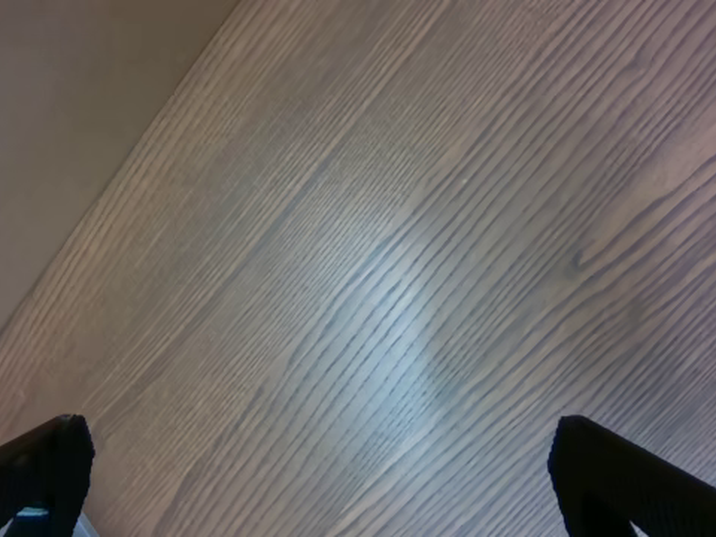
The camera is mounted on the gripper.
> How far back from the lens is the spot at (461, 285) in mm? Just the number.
390
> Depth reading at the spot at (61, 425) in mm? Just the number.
82
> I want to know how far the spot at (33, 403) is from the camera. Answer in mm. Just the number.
468
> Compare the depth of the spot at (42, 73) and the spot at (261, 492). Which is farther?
spot at (261, 492)
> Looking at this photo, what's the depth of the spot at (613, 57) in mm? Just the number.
379
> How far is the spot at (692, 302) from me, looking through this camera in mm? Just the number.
358
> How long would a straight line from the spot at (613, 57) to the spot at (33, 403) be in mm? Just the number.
611
